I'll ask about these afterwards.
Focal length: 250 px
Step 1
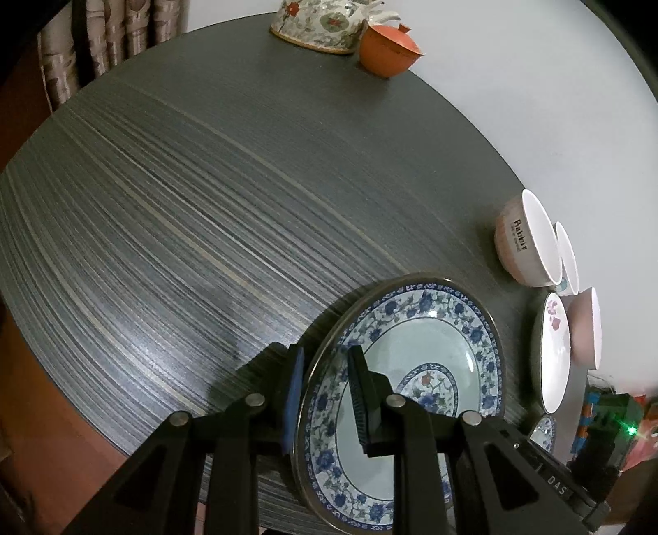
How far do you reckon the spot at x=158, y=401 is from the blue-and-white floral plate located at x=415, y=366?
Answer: 0.167m
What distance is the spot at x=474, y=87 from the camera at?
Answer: 0.280m
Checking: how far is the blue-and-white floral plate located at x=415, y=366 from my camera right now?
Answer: 0.165m
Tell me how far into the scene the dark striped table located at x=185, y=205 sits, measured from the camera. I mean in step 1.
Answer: 0.135m
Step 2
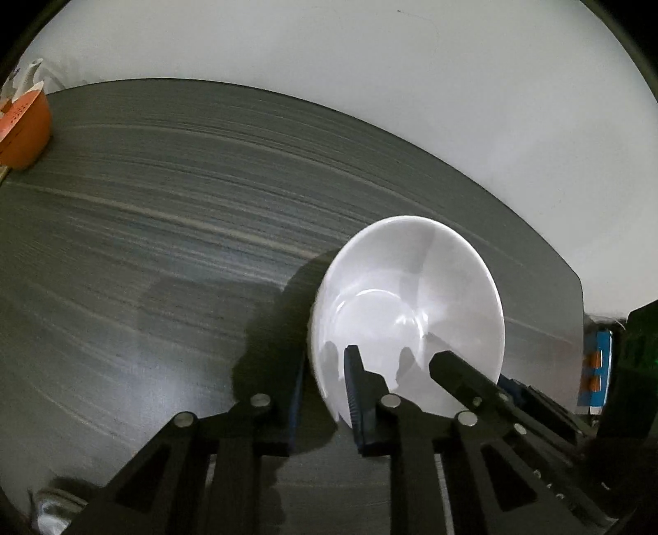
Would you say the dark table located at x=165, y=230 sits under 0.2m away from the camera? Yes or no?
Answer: yes
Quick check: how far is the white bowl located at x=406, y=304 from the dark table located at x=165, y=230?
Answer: 0.160m
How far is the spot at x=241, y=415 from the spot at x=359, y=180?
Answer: 0.172m
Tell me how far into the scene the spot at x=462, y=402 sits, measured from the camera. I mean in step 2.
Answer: 0.117m
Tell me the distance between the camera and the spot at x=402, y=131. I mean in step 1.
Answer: 0.235m
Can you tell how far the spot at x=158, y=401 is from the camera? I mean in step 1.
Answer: 0.104m
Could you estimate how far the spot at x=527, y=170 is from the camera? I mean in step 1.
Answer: 0.339m
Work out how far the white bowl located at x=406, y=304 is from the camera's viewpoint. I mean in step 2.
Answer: 0.156m
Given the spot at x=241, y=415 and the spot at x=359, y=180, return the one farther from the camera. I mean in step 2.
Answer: the spot at x=359, y=180
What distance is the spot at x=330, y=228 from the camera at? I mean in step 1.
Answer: 0.169m
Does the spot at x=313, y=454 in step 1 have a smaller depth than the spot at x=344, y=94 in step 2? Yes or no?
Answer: yes
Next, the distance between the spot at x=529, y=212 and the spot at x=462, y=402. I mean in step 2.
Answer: 0.306m
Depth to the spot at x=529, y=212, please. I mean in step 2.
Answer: 0.264m
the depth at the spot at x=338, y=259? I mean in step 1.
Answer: 0.165m
